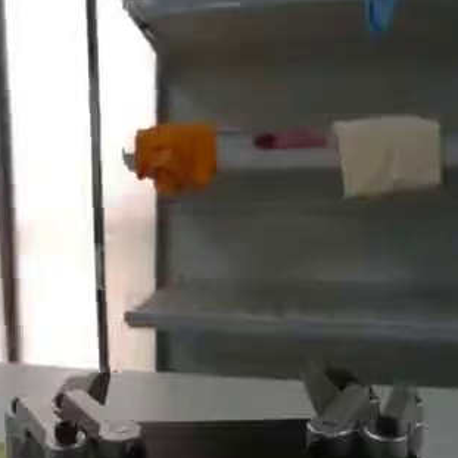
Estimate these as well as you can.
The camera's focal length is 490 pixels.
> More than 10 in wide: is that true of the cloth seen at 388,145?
No
